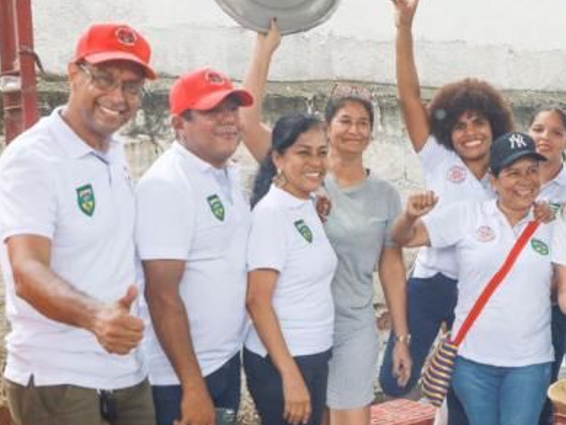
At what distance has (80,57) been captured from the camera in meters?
3.45

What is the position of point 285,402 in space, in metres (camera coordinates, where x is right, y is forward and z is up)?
(0.01, 3.80, -0.77)

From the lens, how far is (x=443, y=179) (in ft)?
15.4

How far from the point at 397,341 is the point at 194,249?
1.38m

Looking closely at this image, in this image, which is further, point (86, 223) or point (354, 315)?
point (354, 315)

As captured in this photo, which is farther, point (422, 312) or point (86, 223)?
point (422, 312)

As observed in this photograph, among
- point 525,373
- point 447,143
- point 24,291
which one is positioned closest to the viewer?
point 24,291

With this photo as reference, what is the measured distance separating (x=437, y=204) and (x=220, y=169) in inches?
48.3

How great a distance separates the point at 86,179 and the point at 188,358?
28.8 inches

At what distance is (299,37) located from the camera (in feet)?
22.5

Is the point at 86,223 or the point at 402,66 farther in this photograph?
the point at 402,66

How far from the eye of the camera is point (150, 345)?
369 cm

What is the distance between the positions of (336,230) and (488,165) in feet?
2.72

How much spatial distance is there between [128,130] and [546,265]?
3.02 m

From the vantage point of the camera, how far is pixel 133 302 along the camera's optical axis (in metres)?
3.16

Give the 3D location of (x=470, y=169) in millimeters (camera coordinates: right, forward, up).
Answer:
(954, 4725, 223)

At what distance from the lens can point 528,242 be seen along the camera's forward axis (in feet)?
13.3

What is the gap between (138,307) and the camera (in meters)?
3.72

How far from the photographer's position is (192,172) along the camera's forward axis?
144 inches

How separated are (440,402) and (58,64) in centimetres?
317

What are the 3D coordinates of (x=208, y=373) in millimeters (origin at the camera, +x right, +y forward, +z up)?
(-281, 3728, -630)

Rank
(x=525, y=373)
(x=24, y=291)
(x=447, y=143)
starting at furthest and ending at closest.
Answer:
(x=447, y=143) → (x=525, y=373) → (x=24, y=291)

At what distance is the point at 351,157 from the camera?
171 inches
